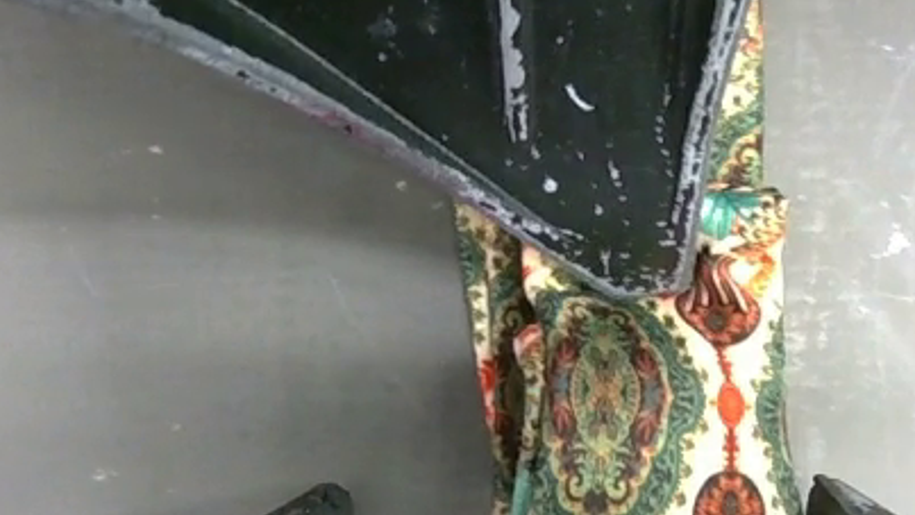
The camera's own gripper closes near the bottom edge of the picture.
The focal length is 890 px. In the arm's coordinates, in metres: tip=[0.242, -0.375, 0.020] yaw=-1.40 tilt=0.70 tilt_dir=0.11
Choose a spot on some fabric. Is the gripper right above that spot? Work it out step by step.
Fabric: at (645, 495)
Spot straight below the gripper: (575, 503)
Offset right in the image ≈ 0.009 m
Offset up in the image ≈ 0.011 m
Image right, in the arm's axes = (cos(yaw), sin(yaw)) = (cos(-1.40), sin(-1.40)) = (0.170, -0.985)
Image up, in the arm's axes = (-sin(yaw), cos(yaw)) = (0.985, 0.170)
Move = offset right × image right + offset up × image up = 0.009 × (0.170, -0.985) + 0.011 × (0.985, 0.170) = (0.012, -0.007) m
New position = tip + move = (0.242, -0.375) + (0.012, -0.007) = (0.254, -0.382) m
Length of the move = √(0.012² + (-0.007)²) = 0.014 m
Lined up (within 0.02 m)? 0.014 < 0.02, so yes
